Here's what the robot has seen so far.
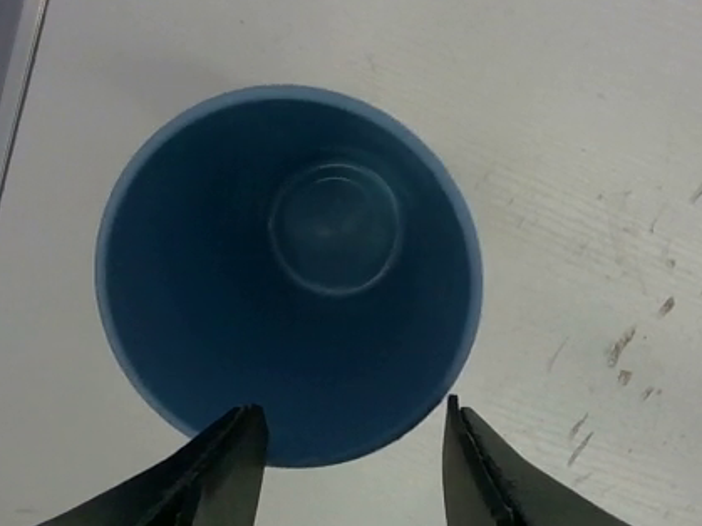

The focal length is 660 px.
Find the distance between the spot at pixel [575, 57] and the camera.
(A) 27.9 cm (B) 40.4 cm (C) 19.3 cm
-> A
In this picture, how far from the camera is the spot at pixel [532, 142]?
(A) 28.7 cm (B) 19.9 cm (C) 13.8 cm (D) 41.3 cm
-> A
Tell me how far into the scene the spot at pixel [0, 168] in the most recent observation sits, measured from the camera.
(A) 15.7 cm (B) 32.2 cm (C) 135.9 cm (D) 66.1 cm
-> B
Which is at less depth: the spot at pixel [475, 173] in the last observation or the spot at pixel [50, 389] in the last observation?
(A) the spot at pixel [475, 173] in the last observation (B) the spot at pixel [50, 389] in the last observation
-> A
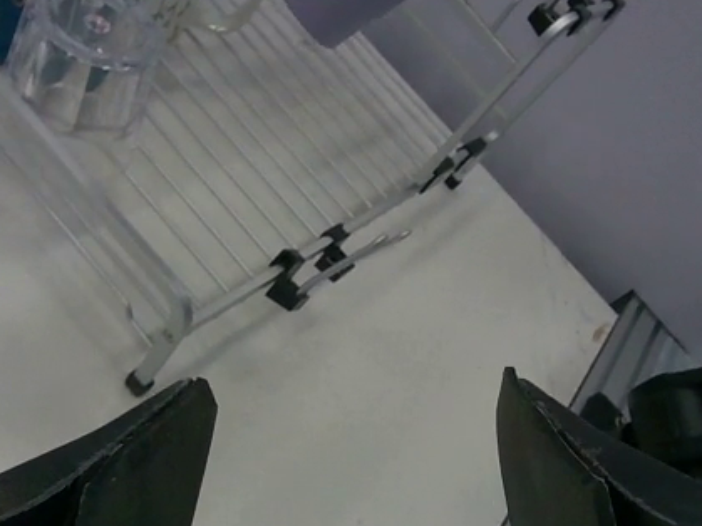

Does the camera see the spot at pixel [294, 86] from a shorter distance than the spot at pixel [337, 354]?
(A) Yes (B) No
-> B
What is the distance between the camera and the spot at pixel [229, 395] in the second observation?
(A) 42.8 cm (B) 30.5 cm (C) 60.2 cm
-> A
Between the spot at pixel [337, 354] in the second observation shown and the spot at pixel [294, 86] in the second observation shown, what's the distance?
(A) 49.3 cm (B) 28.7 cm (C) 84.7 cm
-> B
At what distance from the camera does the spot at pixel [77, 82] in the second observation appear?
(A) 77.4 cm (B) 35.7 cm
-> B
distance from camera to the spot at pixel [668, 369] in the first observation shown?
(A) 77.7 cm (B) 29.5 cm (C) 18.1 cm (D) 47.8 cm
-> B
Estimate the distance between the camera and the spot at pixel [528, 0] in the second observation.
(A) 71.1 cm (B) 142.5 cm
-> A
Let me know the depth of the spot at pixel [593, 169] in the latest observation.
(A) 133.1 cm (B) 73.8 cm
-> B
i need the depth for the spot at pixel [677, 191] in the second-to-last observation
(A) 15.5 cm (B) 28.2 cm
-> B
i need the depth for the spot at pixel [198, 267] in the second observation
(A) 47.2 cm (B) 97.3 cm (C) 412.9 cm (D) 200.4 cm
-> A
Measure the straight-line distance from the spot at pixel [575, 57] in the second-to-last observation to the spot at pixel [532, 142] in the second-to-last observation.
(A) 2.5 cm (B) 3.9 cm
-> B
